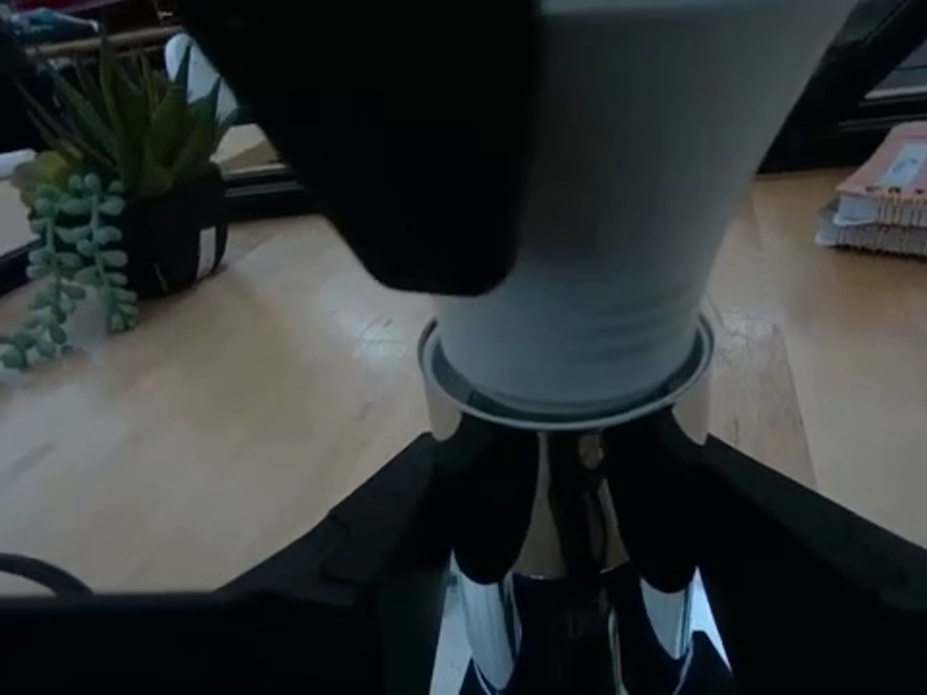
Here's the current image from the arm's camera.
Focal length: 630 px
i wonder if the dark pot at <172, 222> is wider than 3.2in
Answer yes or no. No
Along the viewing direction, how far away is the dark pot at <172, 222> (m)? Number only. 0.33
